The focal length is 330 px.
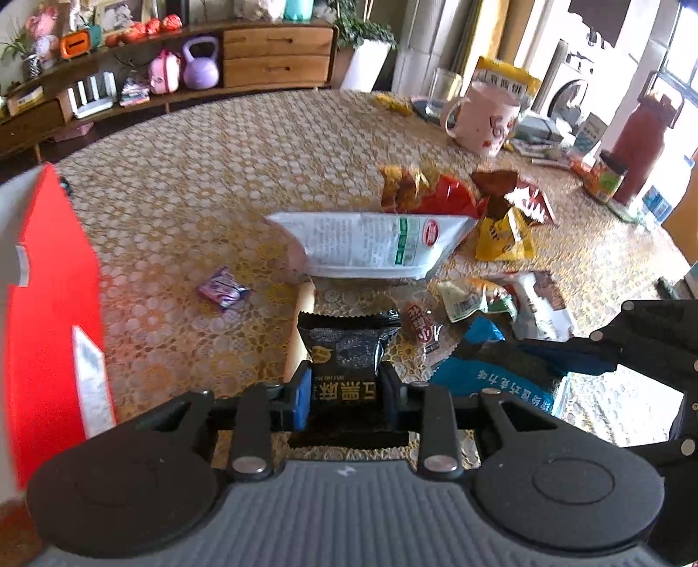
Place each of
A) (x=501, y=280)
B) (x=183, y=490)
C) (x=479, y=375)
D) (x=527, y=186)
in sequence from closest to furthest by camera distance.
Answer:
(x=183, y=490)
(x=479, y=375)
(x=501, y=280)
(x=527, y=186)

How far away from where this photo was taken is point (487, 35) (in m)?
1.109

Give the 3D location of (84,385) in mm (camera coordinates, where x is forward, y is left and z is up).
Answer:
(134, 146, -53)

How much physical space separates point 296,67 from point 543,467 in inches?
64.99

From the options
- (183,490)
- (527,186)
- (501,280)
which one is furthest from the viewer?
(527,186)

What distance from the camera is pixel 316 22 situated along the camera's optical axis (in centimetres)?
114.2

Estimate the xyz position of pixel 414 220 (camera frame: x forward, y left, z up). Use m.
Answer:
(0.200, -0.043, 0.045)

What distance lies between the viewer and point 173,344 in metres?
0.200

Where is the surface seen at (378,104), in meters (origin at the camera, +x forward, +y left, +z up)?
(0.488, -0.057, 0.317)

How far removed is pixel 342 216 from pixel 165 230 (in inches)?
6.73

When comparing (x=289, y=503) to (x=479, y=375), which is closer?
(x=289, y=503)

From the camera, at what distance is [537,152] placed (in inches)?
18.90

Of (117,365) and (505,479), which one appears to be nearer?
(505,479)

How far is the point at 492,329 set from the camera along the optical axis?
0.171 metres

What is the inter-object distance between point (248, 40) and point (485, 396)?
157.2 centimetres

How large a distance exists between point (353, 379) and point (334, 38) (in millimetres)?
1601

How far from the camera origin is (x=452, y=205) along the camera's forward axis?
0.223 meters

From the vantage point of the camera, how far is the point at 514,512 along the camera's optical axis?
4.3cm

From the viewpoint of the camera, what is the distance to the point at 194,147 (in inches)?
13.51

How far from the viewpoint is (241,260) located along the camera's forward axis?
9.87 inches

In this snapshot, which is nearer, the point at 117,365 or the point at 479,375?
the point at 479,375

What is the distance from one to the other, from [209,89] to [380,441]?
5.323 ft

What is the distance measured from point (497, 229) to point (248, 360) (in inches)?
9.53
